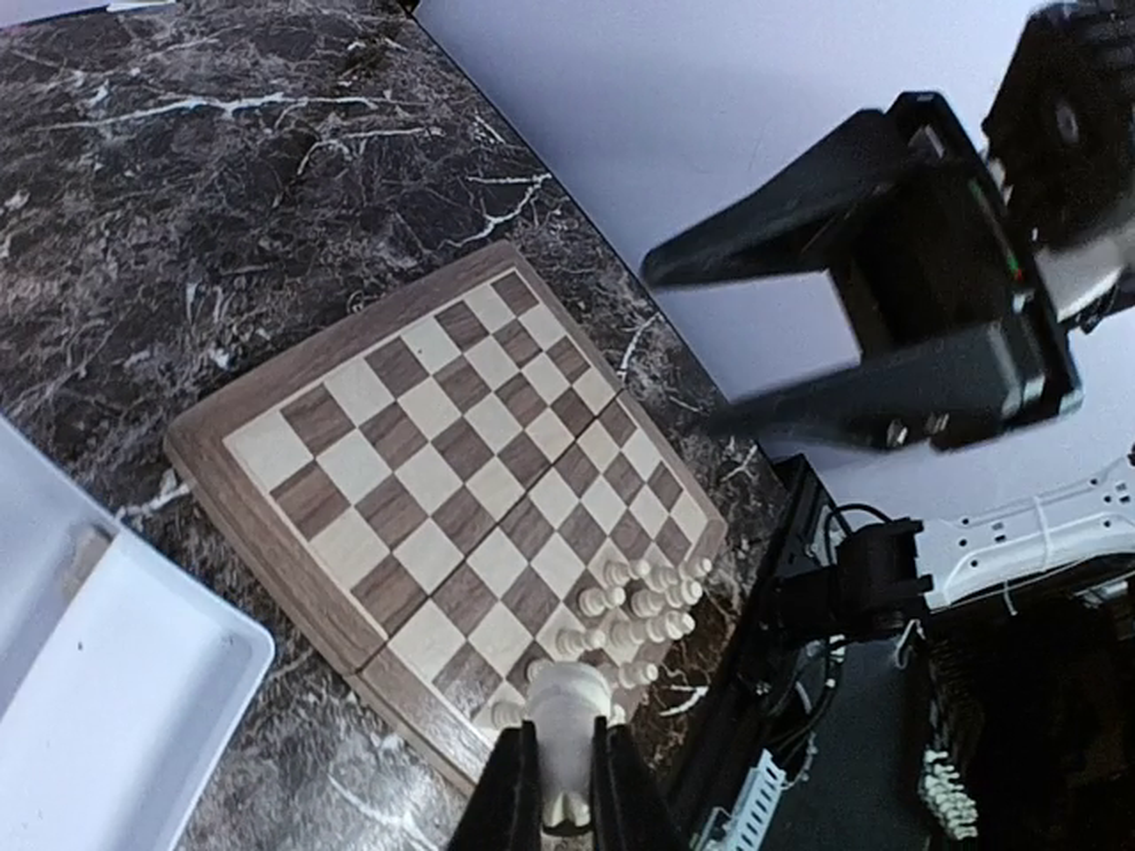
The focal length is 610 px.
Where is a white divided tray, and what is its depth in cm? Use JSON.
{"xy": [132, 672], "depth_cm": 20.4}
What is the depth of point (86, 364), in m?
0.241
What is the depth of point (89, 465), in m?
0.227
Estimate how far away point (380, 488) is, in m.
0.298
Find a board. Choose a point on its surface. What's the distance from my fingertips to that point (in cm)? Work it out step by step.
Where the fingertips would meet: at (567, 750), depth ≈ 9.2 cm
Board: at (438, 468), depth ≈ 32.5 cm
Ahead = object depth − fingertip depth = 32.5 − 9.2 = 23.3 cm
Right of the fingertips ≈ -6.4 cm
Down from the fingertips ≈ -3.2 cm
Distance = √(ahead² + right² + down²) = √(23.3² + (-6.4)² + (-3.2)²) = 24.4 cm
